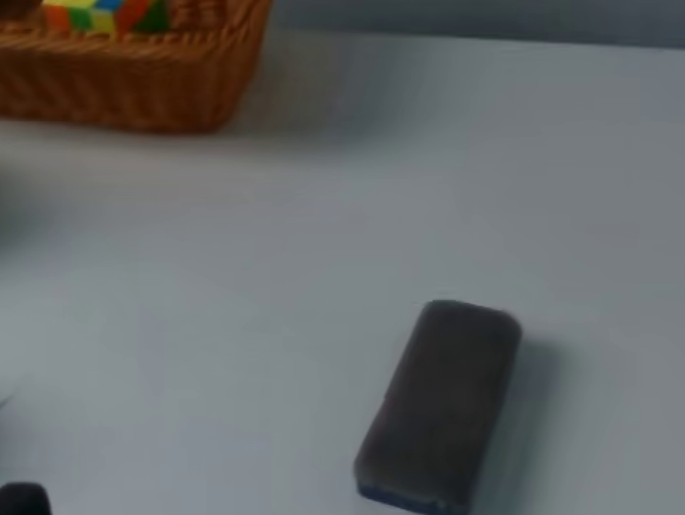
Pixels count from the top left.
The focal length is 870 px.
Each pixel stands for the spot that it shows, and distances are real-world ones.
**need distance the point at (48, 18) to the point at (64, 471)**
33.4 cm

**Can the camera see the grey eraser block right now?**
Yes

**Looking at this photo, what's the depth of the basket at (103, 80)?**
54.5 cm

